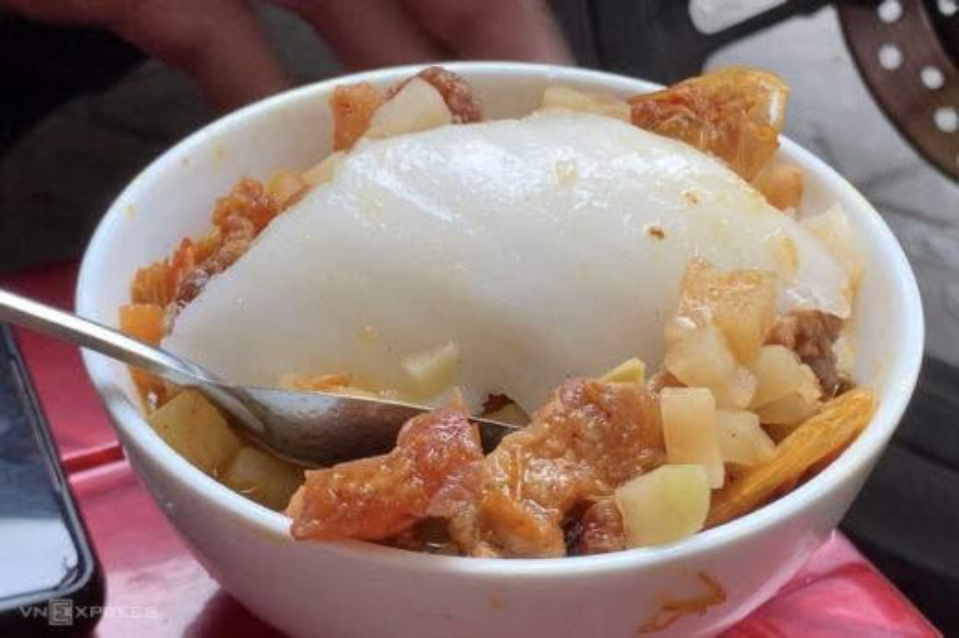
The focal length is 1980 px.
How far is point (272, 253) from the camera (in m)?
0.31
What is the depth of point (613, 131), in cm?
33.0
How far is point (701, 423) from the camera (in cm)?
28.6
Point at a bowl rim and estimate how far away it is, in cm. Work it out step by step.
Location: (438, 563)
Edges: (76, 305), (910, 393)
Span in the image = √((910 − 76)² + (393 − 305)²) = 839 px
Real span ≈ 12.2 cm
Depth = focal length × real span / span in the image = 1980 × 12.2 / 839 = 28.8 cm
